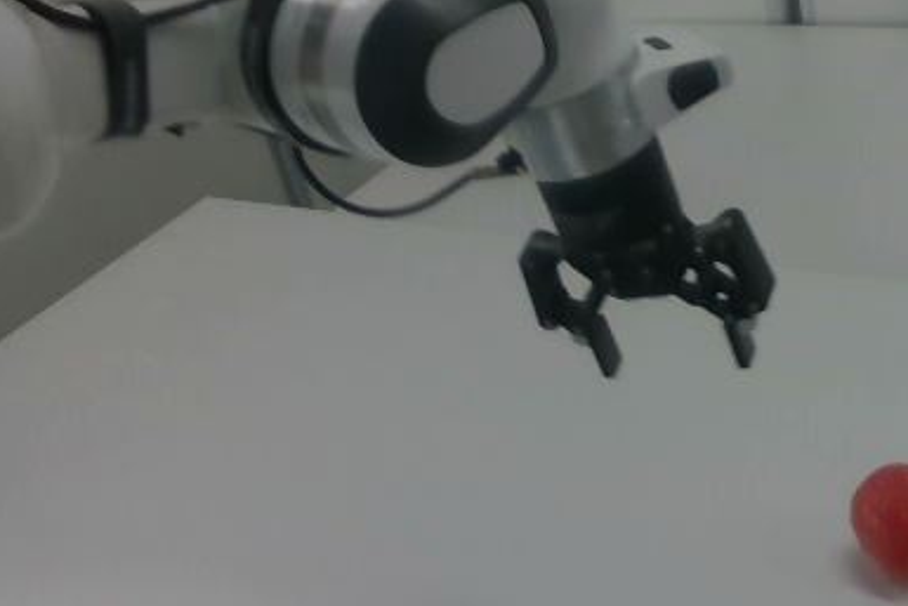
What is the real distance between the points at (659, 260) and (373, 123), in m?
0.224
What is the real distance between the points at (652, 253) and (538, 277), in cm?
7.9
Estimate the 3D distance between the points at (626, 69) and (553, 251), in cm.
14.8
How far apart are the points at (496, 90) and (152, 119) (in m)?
0.169
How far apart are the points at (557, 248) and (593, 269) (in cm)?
2.6
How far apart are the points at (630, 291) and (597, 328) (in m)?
0.052
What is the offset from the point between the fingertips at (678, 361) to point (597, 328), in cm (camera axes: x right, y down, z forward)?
-5.1, -2.1, -0.3
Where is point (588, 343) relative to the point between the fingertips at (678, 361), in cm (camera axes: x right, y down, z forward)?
-5.6, -1.2, -0.5
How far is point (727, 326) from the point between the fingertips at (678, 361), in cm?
5.9
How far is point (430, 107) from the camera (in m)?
0.664
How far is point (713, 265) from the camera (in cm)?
86.0
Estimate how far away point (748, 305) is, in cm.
84.1
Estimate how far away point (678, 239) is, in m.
0.825
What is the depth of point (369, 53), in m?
0.653
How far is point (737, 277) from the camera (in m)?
0.829
